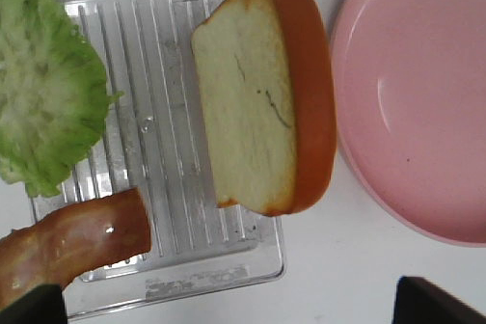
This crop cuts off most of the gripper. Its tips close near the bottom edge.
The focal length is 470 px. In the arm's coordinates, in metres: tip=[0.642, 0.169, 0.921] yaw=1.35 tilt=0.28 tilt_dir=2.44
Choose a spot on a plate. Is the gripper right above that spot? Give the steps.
Plate: at (436, 56)
Going straight down, the gripper lands at: (183, 202)
Gap right in the picture ≈ 0.167 m
Gap up in the picture ≈ 0.099 m
Picture right, in the arm's axes = (cos(yaw), sin(yaw)) = (cos(1.35), sin(1.35)) = (0.219, 0.976)
Picture up, in the arm's axes = (-sin(yaw), cos(yaw)) = (-0.976, 0.219)
Move = gap right × picture right + gap up × picture up = 0.167 × (0.219, 0.976) + 0.099 × (-0.976, 0.219) = (-0.060, 0.185) m
Target = tip + move = (0.642, 0.169) + (-0.060, 0.185) = (0.582, 0.354) m
Distance to move = √((-0.060)² + 0.185²) = 0.194 m
Lined up (within 0.02 m)? 0.194 ≥ 0.02, so no
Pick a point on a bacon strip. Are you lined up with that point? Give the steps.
Bacon strip: at (95, 233)
Going straight down, the gripper lands at: (183, 202)
Gap right in the picture ≈ -0.055 m
Gap up in the picture ≈ -0.019 m
Picture right, in the arm's axes = (cos(yaw), sin(yaw)) = (cos(1.35), sin(1.35)) = (0.219, 0.976)
Picture up, in the arm's axes = (-sin(yaw), cos(yaw)) = (-0.976, 0.219)
Move = gap right × picture right + gap up × picture up = -0.055 × (0.219, 0.976) + (-0.019) × (-0.976, 0.219) = (0.006, -0.058) m
Target = tip + move = (0.642, 0.169) + (0.006, -0.058) = (0.648, 0.111) m
Distance to move = √(0.006² + (-0.058)²) = 0.058 m
Lined up (within 0.02 m)? 0.058 ≥ 0.02, so no
